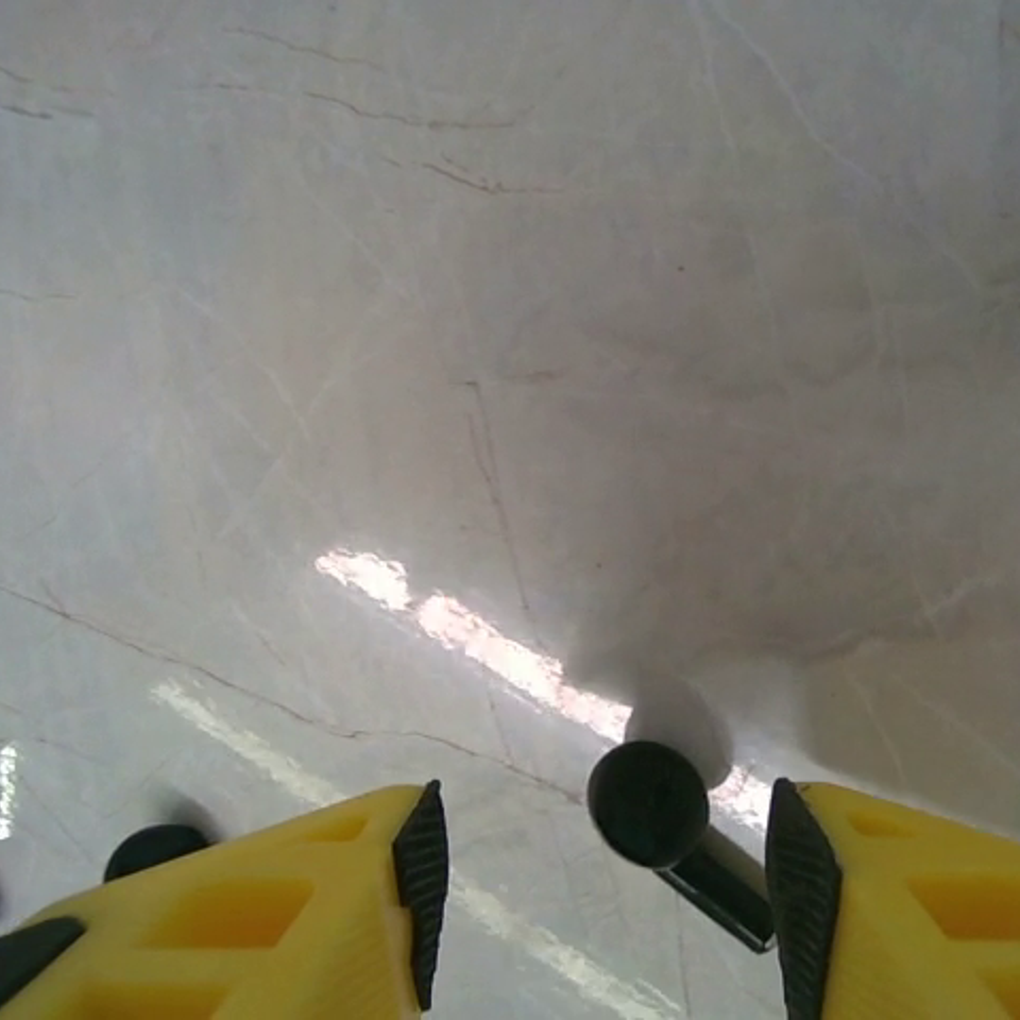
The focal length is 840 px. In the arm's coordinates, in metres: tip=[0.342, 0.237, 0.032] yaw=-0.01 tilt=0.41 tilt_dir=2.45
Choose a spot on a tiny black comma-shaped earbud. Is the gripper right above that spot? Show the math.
Tiny black comma-shaped earbud: at (655, 808)
Spot straight below the gripper: (617, 806)
Gap right in the image ~ 0.006 m
Gap up in the image ~ 0.003 m
Image right, in the arm's axes = (cos(yaw), sin(yaw)) = (cos(-0.01), sin(-0.01)) = (1.000, -0.010)
Image up, in the arm's axes = (-sin(yaw), cos(yaw)) = (0.010, 1.000)
Move = gap right * image right + gap up * image up = 0.006 * (1.000, -0.010) + 0.003 * (0.010, 1.000) = (0.006, 0.003) m
Target = tip + move = (0.342, 0.237) + (0.006, 0.003) = (0.348, 0.240) m
Distance to move = sqrt(0.006**2 + 0.003**2) = 0.007 m
Lined up (within 0.02 m)? 0.007 < 0.02, so yes
